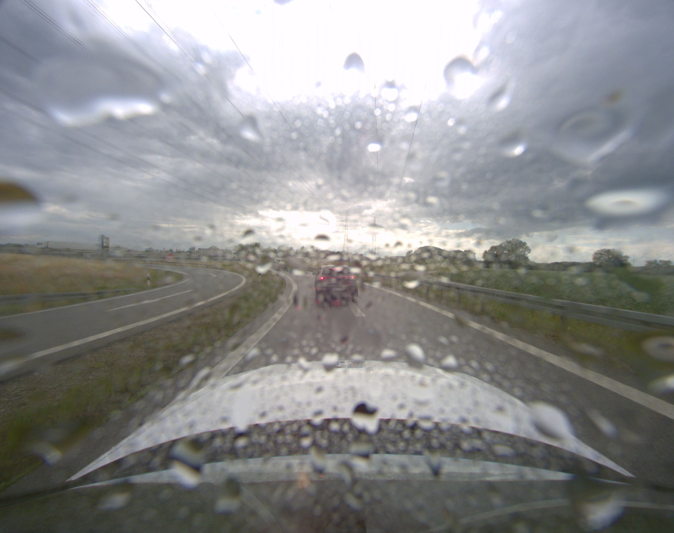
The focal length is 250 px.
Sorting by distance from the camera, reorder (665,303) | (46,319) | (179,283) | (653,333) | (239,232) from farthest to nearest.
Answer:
1. (239,232)
2. (179,283)
3. (665,303)
4. (46,319)
5. (653,333)

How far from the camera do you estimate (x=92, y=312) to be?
839cm

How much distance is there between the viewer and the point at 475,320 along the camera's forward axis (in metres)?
6.45

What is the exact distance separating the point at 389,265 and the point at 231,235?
4845 centimetres

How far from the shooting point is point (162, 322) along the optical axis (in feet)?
20.5

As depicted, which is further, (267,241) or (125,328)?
(267,241)

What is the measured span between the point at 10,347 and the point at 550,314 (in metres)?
10.7

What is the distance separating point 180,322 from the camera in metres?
6.74

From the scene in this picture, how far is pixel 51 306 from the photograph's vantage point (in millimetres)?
10303

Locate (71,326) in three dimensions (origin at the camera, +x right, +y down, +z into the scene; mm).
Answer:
(-6623, 1491, 6184)

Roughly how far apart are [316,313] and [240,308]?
265cm

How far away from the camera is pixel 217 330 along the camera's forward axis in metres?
6.09

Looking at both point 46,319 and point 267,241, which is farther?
point 267,241

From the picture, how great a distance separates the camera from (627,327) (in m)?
3.88

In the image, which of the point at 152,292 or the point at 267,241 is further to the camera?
the point at 267,241

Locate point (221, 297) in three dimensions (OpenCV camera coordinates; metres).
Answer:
(-5.54, 1.47, 11.59)

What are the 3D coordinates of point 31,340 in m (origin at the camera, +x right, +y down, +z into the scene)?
(-6.24, 1.49, 5.07)

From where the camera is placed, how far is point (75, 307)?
9.71 m

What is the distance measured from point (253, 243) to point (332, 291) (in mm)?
28075

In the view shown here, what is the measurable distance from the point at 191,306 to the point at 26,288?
10232 millimetres

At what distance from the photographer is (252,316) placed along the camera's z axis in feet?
25.3

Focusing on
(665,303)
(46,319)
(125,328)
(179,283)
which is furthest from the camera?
(179,283)

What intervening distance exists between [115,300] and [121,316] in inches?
227
